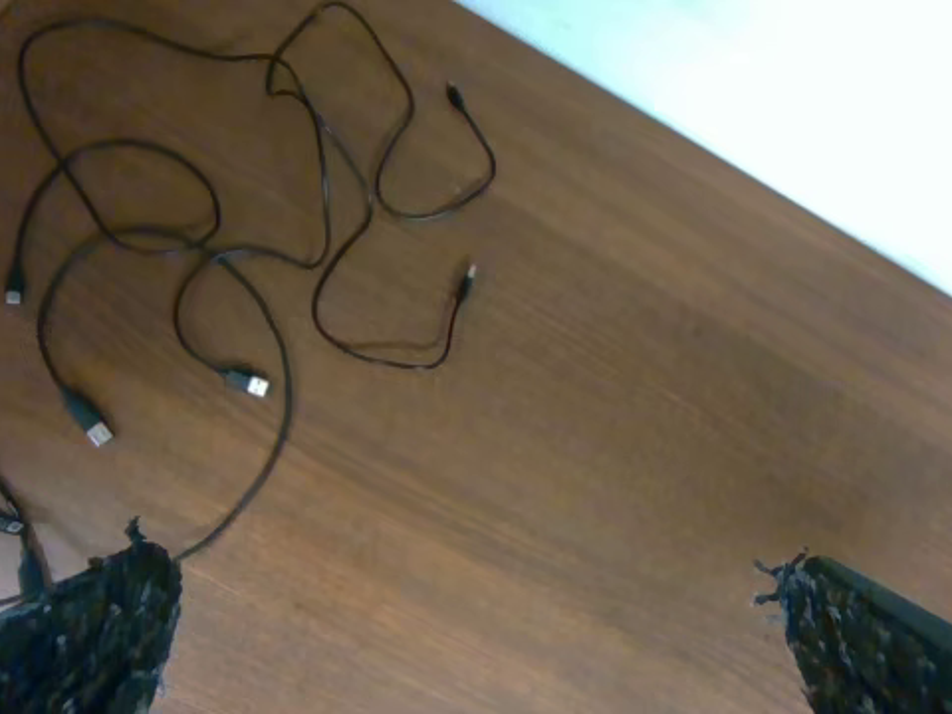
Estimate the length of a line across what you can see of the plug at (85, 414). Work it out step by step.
Actual size ≈ 4.7 cm
Edges: (65, 389), (106, 441)
Apparent size = sqrt((106 - 65)^2 + (441 - 389)^2) = 66 px
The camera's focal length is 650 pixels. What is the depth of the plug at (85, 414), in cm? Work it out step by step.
Depth = focal length * actual size / apparent size = 650 * 4.7 / 66 = 46.3 cm
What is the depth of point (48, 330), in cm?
46.3
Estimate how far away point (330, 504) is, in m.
0.479
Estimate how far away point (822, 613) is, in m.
0.092
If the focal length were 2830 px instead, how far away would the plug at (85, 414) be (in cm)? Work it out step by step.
Depth = focal length * actual size / apparent size = 2830 * 4.7 / 66 = 201.5 cm
